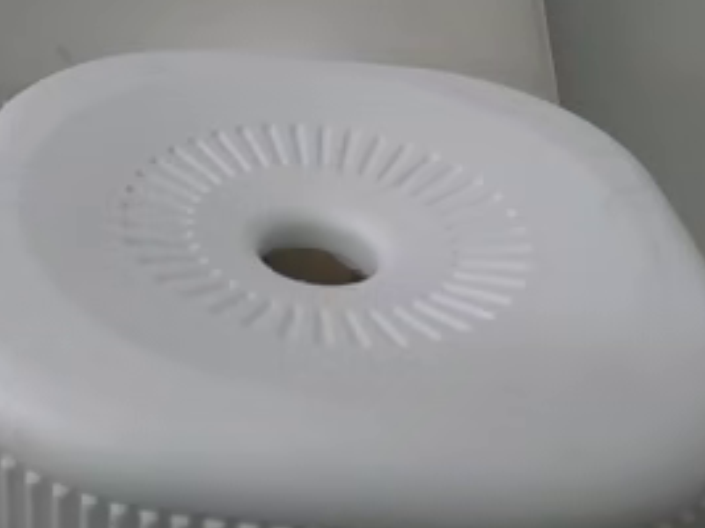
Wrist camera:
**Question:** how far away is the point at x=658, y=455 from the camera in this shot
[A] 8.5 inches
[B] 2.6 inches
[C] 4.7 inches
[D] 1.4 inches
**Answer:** B

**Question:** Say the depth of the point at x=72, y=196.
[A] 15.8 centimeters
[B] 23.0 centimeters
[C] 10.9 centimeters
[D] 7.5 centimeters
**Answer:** D

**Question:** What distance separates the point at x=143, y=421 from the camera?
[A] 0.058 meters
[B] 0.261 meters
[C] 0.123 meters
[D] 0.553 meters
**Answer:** A

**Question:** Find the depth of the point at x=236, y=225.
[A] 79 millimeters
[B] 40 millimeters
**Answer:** A

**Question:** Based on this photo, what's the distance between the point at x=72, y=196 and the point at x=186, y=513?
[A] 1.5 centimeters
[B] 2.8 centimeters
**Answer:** B

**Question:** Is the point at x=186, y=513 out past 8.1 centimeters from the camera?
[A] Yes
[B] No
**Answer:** B

